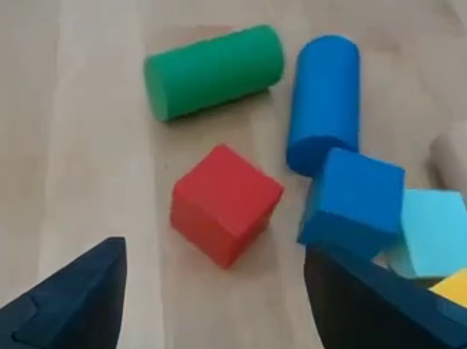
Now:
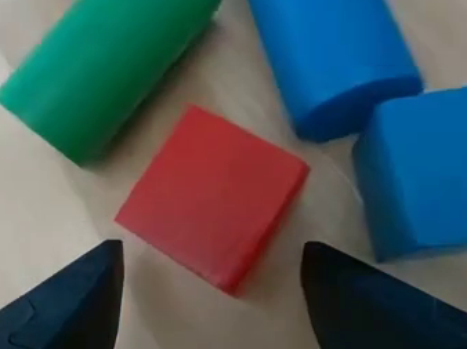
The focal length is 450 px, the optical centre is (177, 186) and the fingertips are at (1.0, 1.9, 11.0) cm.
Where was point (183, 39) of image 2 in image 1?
[244, 89]
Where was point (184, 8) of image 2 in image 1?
[253, 75]
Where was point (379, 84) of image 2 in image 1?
[338, 141]
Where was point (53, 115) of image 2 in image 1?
[165, 81]
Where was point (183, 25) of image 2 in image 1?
[248, 83]
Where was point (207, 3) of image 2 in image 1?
[268, 79]
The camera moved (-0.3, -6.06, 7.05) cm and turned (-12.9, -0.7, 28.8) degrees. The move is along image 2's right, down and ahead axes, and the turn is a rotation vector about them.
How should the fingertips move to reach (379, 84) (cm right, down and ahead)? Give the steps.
In image 1: (338, 141)
Lens distortion: small
Corrected for the turn = (338, 141) rotated by (12.9, 0.7, -28.8) degrees = (285, -43)
Disparity in y = -43 - 84 = -127 px
Pixels from centre = -43 - 186 = -229 px
Depth = (focal length * move down - pixels from centre * move ahead) / disparity = (450 * (-6.06) - (-229) * 7.05) / (-127) = (-2727 - (-1614.45)) / (-127) = -1112.55 / (-127) = 8.8 cm
Right of the camera = (x - centre x) * depth / focal length = (379 - 177) * 8.8 / 450 = 4.0 cm
Down from the camera = (y - centre y) * depth / focal length = (84 - 186) * 8.8 / 450 = -2.0 cm
Offset = (right, down, depth) - fingertips = (4.0, -2.0, 8.8) - (1.0, 1.9, 11.0) = (3.0, -3.9, -2.2) cm
Between the fingers? no
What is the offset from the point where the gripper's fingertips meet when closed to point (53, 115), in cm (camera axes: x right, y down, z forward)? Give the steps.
In image 1: (165, 81)
Lens distortion: small
Corrected for the turn = (165, 81) rotated by (12.9, 0.7, -28.8) degrees = (90, -9)
Disparity in y = -9 - 115 = -124 px
Pixels from centre = -9 - 186 = -195 px
Depth = (focal length * move down - pixels from centre * move ahead) / disparity = (450 * (-6.06) - (-195) * 7.05) / (-124) = (-2727 - (-1374.75)) / (-124) = -1352.25 / (-124) = 10.9 cm
Right of the camera = (x - centre x) * depth / focal length = (53 - 177) * 10.9 / 450 = -3.0 cm
Down from the camera = (y - centre y) * depth / focal length = (115 - 186) * 10.9 / 450 = -1.7 cm
Offset = (right, down, depth) - fingertips = (-3.0, -1.7, 10.9) - (1.0, 1.9, 11.0) = (-4.0, -3.6, -0.1) cm
Between the fingers? no
